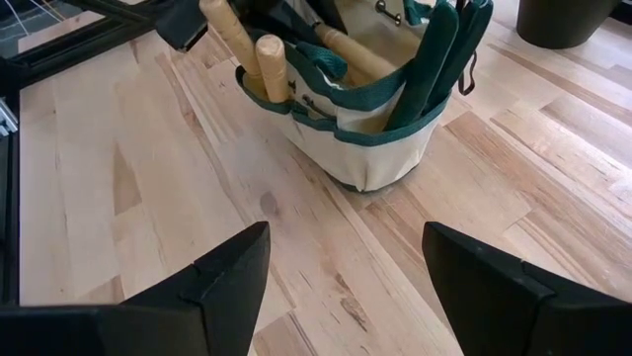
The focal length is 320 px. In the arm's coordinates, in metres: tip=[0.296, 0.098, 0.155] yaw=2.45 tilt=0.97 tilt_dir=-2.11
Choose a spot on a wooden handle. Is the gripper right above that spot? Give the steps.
Wooden handle: pixel (271, 48)
Where the gripper would land: (383, 323)
Error right in the picture ≈ -0.043 m
Error up in the picture ≈ 0.124 m
Picture right, in the arm's axes = (cos(yaw), sin(yaw)) = (cos(2.45), sin(2.45)) = (-0.770, 0.638)
Picture up, in the arm's axes = (-sin(yaw), cos(yaw)) = (-0.638, -0.770)
Move = error right * picture right + error up * picture up = -0.043 * (-0.770, 0.638) + 0.124 * (-0.638, -0.770) = (-0.046, -0.123) m
Goal = tip + move = (0.296, 0.098) + (-0.046, -0.123) = (0.250, -0.025) m
Length of the move = sqrt((-0.046)^2 + (-0.123)^2) = 0.131 m
Lined up (within 0.02 m)? 0.131 >= 0.02, so no
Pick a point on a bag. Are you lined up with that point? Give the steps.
Bag: pixel (360, 128)
Where the gripper would land: (383, 323)
Error right in the picture ≈ 0.002 m
Error up in the picture ≈ 0.107 m
Picture right, in the arm's axes = (cos(yaw), sin(yaw)) = (cos(2.45), sin(2.45)) = (-0.770, 0.638)
Picture up, in the arm's axes = (-sin(yaw), cos(yaw)) = (-0.638, -0.770)
Move = error right * picture right + error up * picture up = 0.002 * (-0.770, 0.638) + 0.107 * (-0.638, -0.770) = (-0.070, -0.081) m
Goal = tip + move = (0.296, 0.098) + (-0.070, -0.081) = (0.226, 0.017) m
Length of the move = sqrt((-0.070)^2 + (-0.081)^2) = 0.107 m
Lined up (within 0.02 m)? 0.107 >= 0.02, so no
